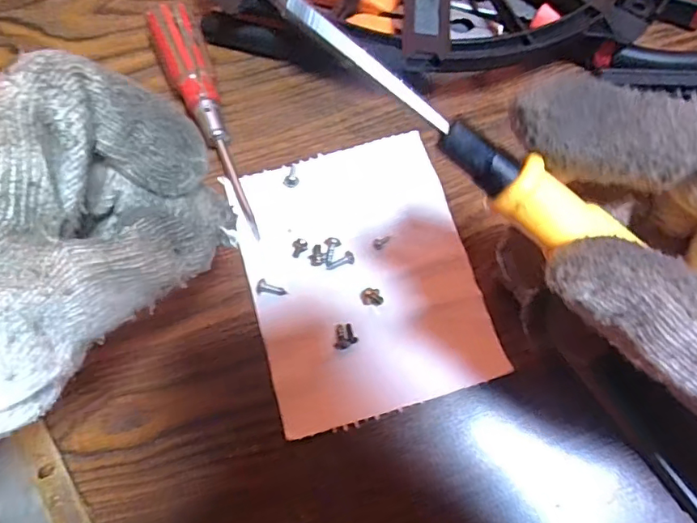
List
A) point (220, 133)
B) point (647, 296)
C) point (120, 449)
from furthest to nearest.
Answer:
point (220, 133)
point (120, 449)
point (647, 296)

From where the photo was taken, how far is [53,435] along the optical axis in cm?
23.4

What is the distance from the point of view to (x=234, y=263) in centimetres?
25.8

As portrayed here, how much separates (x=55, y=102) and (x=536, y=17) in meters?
0.245

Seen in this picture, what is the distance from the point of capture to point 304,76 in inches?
11.47

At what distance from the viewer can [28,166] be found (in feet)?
0.430

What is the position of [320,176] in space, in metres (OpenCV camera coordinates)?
(-0.014, -0.043, 0.271)

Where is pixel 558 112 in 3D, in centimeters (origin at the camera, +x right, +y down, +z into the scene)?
(5.7, -4.0, 14.4)

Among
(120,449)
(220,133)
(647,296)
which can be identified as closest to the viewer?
(647,296)

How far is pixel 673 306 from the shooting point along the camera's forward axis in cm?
12.9

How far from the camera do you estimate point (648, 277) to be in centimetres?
13.1

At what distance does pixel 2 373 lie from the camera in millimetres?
127

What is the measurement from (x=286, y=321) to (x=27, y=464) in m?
0.127

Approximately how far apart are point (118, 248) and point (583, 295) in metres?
0.128

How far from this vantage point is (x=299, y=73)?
292mm

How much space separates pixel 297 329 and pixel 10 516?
0.143 metres

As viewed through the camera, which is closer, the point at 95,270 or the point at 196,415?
the point at 95,270

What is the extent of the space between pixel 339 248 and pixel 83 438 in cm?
14.4

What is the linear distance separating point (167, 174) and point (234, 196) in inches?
4.02

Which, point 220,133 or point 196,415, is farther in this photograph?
point 220,133

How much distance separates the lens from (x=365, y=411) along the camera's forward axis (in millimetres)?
234

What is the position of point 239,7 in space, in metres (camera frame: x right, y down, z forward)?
(-0.056, -0.129, 0.268)

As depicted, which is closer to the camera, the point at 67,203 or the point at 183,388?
the point at 67,203
